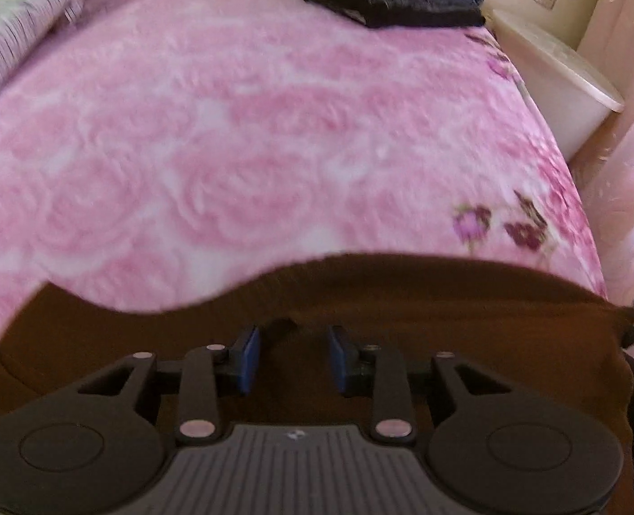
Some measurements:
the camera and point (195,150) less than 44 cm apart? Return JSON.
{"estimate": true}
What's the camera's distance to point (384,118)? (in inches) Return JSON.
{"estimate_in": 11.9}
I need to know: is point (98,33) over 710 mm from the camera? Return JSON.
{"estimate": false}
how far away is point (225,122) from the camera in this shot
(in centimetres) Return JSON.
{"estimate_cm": 28.1}
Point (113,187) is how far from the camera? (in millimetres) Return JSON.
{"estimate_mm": 234}
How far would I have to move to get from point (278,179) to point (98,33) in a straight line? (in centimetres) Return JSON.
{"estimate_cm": 52.2}
